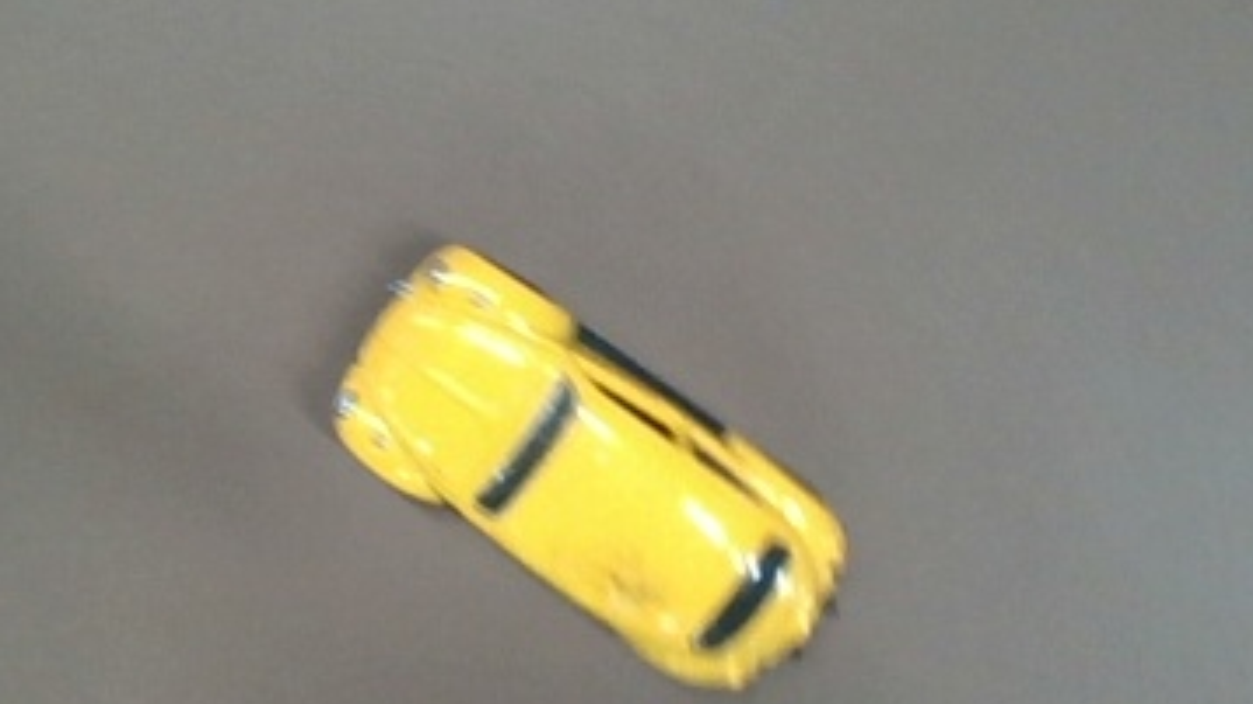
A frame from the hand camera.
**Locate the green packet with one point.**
No green packet in view, so I can't say.

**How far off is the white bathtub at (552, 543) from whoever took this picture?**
I can't find the white bathtub in this picture.

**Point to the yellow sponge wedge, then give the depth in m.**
I'd need a view that shows the yellow sponge wedge, and this one doesn't.

